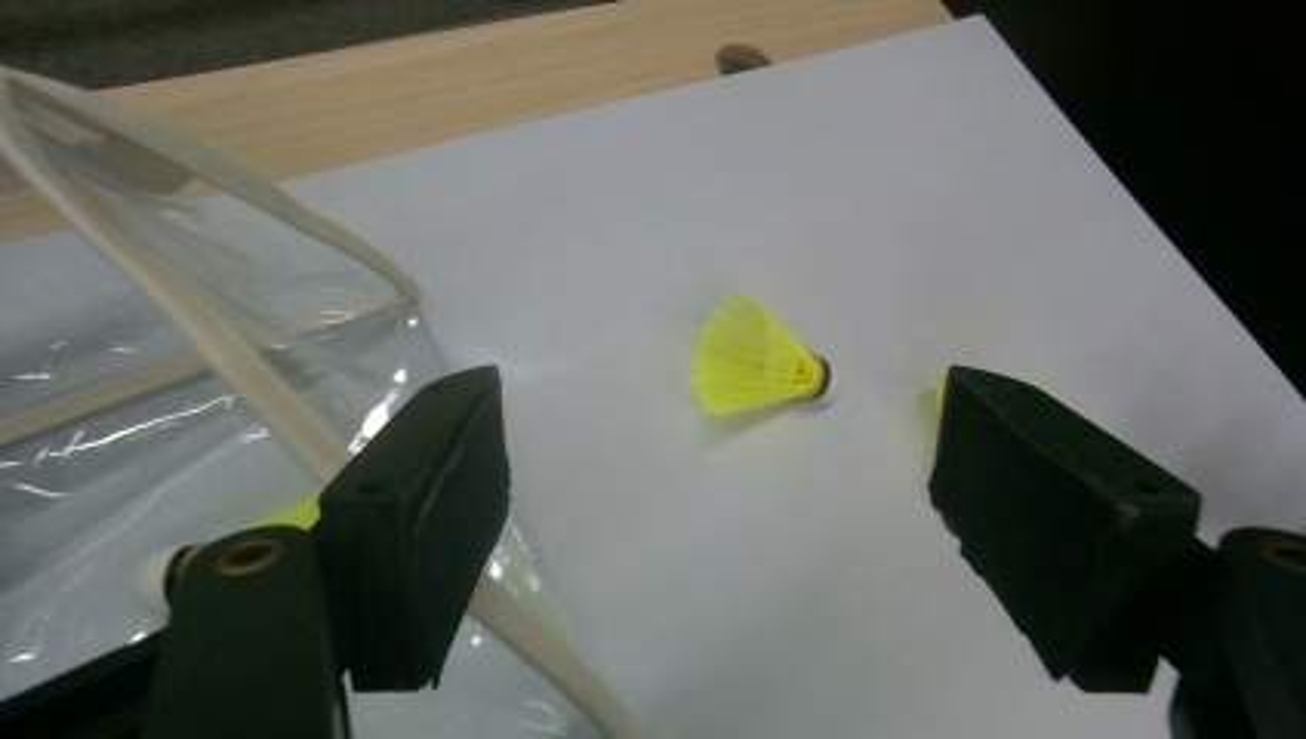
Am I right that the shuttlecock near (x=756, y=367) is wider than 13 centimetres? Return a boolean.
False
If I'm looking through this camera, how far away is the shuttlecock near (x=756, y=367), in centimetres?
Somewhere near 33.6 centimetres.
